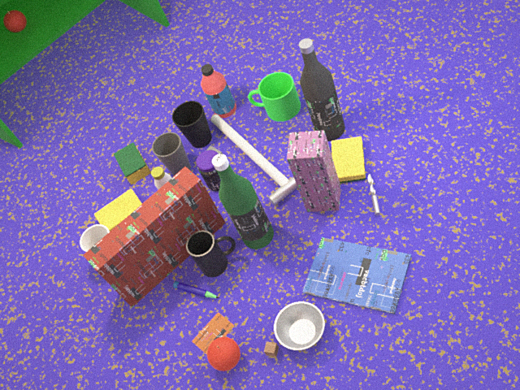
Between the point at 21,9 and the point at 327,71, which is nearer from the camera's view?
the point at 327,71

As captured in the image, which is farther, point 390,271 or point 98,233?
point 98,233

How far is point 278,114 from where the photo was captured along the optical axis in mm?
1800

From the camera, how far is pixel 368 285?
4.902 feet

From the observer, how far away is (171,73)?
2.035 m

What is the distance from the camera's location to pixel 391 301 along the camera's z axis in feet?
4.792

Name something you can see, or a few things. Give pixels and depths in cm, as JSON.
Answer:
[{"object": "mug", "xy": [276, 89], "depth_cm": 185.1}, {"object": "box", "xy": [154, 236], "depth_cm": 154.4}]

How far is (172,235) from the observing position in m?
1.582

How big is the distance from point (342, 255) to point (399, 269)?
0.129m

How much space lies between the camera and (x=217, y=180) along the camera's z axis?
171.1cm

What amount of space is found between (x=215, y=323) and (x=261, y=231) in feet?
0.748

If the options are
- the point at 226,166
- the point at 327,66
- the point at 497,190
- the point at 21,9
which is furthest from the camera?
the point at 21,9

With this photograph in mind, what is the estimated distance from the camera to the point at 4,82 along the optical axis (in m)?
2.214

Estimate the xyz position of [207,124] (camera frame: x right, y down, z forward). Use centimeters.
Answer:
(-13.5, -18.1, 181.0)

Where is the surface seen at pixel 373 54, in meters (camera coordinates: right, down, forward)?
(0.302, -0.373, 1.870)

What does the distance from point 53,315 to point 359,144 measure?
33.01 inches

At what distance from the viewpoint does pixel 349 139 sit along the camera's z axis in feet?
5.587

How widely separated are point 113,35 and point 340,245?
109.2 cm
